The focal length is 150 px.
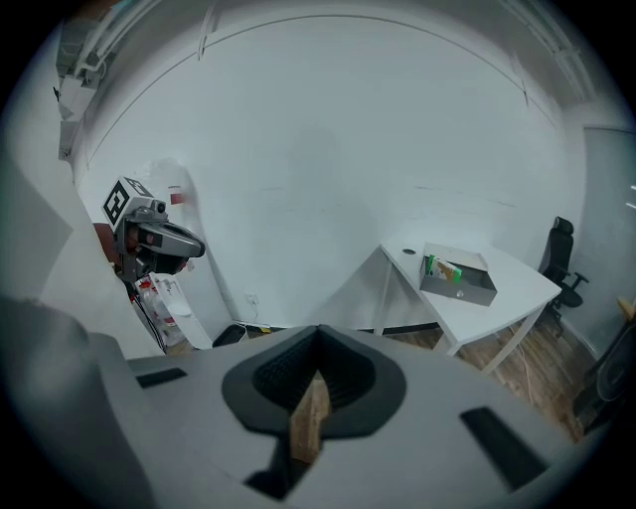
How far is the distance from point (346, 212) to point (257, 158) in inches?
19.69

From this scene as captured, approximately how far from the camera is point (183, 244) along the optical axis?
0.179 meters

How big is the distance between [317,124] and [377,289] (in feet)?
3.015

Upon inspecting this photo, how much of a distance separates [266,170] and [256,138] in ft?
0.551

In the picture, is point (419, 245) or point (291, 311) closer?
point (419, 245)

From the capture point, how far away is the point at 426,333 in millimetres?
943

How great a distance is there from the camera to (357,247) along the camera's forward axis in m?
0.759

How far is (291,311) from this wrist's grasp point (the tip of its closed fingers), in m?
0.944

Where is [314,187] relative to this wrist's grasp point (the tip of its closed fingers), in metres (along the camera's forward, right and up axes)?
(0.557, -0.009, 0.357)

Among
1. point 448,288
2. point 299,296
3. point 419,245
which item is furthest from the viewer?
point 299,296

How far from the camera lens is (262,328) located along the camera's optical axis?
3.474ft

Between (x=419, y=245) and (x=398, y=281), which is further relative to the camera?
(x=398, y=281)

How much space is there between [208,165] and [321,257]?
0.805m

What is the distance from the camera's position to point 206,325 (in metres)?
0.760

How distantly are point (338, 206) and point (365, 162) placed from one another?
237 millimetres

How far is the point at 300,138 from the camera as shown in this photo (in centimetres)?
57.9

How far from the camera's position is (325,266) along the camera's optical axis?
816 millimetres

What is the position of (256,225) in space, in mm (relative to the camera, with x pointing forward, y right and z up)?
(751, -322, 146)

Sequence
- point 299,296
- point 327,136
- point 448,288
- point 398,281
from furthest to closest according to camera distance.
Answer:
point 299,296 > point 398,281 > point 327,136 > point 448,288

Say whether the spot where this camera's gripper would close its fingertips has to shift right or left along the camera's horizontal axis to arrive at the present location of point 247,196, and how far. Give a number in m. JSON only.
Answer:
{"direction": "left", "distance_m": 0.348}

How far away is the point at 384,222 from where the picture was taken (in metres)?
0.700

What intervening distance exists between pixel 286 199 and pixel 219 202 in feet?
1.282

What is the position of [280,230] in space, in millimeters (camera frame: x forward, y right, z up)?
(753, -191, 117)

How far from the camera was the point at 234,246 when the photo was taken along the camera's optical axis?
2.650 feet

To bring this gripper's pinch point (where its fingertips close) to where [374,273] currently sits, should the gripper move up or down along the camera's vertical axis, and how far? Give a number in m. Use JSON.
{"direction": "down", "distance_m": 0.066}

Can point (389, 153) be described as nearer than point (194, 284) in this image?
Yes

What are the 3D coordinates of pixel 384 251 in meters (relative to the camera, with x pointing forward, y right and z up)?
(0.703, 0.325, 0.009)
